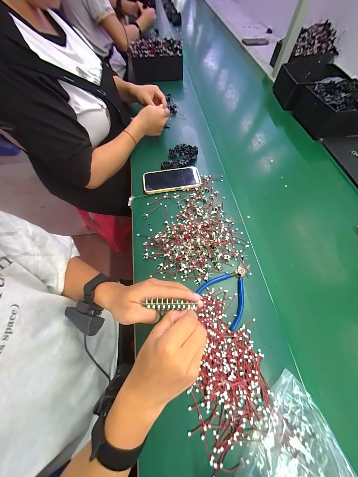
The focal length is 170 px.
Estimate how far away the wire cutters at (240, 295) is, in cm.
36.5
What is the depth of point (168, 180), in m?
0.500
